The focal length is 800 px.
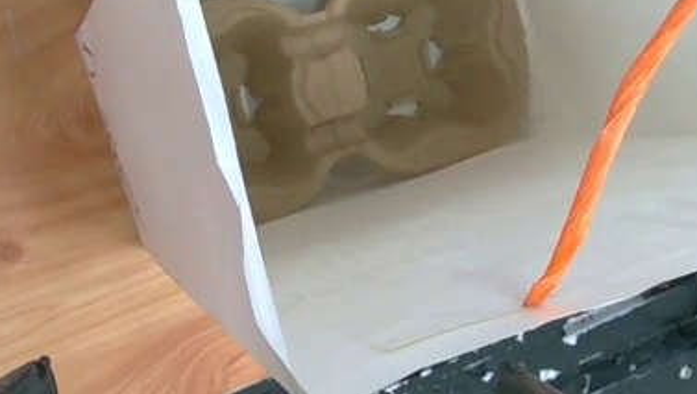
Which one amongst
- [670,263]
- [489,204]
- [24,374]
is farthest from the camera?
[489,204]

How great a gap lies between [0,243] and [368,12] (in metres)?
0.22

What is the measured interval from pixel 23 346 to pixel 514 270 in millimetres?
278

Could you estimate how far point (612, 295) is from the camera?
188 millimetres

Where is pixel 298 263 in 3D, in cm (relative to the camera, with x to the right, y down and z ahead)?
(-1.8, 2.4, 28.4)

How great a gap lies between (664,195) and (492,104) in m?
0.20

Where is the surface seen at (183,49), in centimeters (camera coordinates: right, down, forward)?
(-3.2, -2.8, 15.7)

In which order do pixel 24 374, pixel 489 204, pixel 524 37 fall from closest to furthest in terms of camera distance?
pixel 24 374, pixel 489 204, pixel 524 37

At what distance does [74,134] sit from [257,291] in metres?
0.26

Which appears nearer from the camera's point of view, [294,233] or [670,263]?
[670,263]

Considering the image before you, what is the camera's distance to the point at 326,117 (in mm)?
400

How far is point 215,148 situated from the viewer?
158mm

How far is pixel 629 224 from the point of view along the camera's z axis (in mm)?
232

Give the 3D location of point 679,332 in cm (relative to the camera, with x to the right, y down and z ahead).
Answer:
(22.1, 9.1, 54.8)

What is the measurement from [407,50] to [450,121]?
1.95 inches

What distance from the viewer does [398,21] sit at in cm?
45.7

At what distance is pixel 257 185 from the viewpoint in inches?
15.46

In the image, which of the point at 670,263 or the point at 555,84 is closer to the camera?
the point at 670,263

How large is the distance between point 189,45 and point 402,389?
0.36 metres

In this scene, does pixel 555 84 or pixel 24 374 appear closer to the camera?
pixel 24 374

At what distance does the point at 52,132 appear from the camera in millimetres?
388

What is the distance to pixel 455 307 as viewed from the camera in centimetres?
19.2

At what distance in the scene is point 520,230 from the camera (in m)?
0.25
